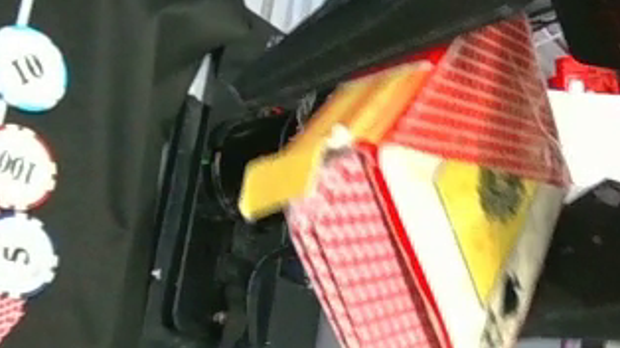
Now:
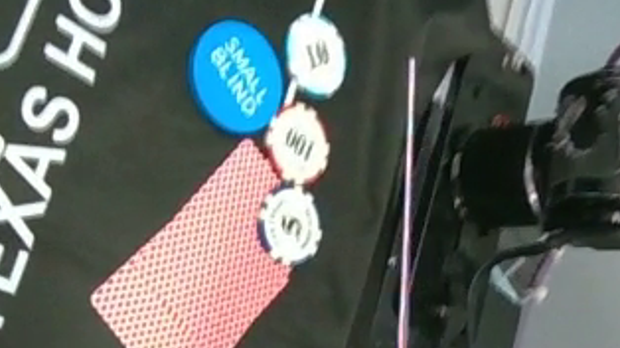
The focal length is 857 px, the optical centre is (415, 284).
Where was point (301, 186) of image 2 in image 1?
[24, 212]
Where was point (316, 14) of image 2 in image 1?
[22, 25]
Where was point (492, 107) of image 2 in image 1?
[258, 97]
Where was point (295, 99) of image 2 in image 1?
[4, 120]
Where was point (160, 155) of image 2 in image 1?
out of view
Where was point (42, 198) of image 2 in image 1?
out of view
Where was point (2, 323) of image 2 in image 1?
out of view
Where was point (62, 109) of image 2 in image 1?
out of view
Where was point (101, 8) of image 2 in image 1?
out of view
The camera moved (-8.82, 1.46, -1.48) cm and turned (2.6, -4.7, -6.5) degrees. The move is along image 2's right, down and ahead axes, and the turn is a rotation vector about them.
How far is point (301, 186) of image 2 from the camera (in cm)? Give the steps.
Same point in image 1: (24, 212)
Lens distortion: small
Corrected for the turn = (24, 212) rotated by (-2.6, 4.7, 6.5) degrees = (115, 214)
Shift in x = 115 - 301 = -186 px
Pixels from centre = 115 - 415 = -300 px
Depth = (focal length · move right - pixels from centre · move ahead) / shift = (857 · (-8.82) - (-300) · (-1.48)) / (-186) = (-7558.74 - 444) / (-186) = -8002.74 / (-186) = 43.0 cm
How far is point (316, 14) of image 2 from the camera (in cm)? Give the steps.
Same point in image 1: (22, 25)
Lens distortion: small
Corrected for the turn = (22, 25) rotated by (-2.6, 4.7, 6.5) degrees = (136, 37)
Shift in x = 136 - 316 = -180 px
Pixels from centre = 136 - 415 = -279 px
Depth = (focal length · move right - pixels from centre · move ahead) / shift = (857 · (-8.82) - (-279) · (-1.48)) / (-180) = (-7558.74 - 412.92) / (-180) = -7971.66 / (-180) = 44.3 cm
